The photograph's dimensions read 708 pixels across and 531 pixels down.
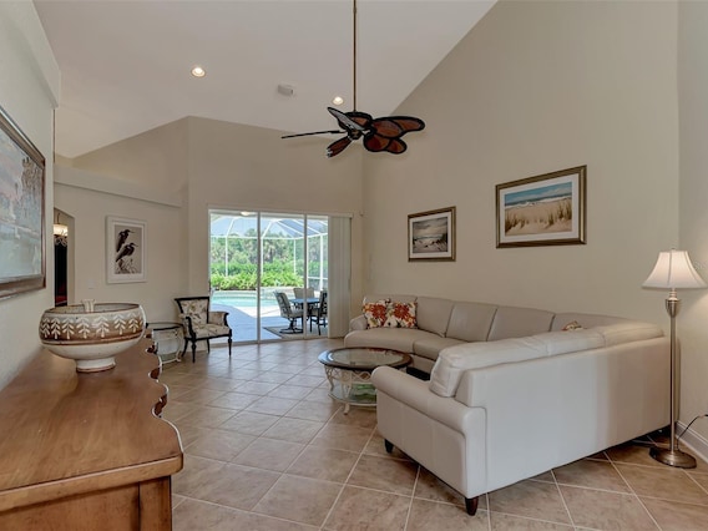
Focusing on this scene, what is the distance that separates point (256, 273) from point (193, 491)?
4.63 metres

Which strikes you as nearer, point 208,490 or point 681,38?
point 208,490

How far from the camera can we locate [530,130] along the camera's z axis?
174 inches

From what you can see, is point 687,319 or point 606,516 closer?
point 606,516

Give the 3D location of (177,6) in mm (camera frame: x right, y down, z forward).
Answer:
(-1839, -2690, 3999)

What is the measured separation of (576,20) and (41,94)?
460cm

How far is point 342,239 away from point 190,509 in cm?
565

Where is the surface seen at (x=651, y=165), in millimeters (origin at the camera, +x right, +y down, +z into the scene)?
(2497, -845, 3409)

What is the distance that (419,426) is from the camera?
8.02ft

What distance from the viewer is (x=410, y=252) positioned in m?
6.27

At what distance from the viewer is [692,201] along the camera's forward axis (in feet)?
10.1

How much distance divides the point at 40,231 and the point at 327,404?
2.85 m

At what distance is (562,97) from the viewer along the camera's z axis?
4.10 metres

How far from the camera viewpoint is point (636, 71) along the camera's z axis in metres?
3.51

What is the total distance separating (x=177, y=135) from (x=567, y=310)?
19.6ft

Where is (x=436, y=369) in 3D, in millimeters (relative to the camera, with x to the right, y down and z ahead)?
(476, 603, 2290)

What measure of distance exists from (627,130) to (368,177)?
4423mm

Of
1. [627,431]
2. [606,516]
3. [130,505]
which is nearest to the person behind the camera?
[130,505]

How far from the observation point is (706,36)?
291cm

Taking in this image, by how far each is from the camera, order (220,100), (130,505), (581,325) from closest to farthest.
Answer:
(130,505)
(581,325)
(220,100)

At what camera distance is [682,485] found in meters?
2.55

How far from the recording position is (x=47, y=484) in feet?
2.70
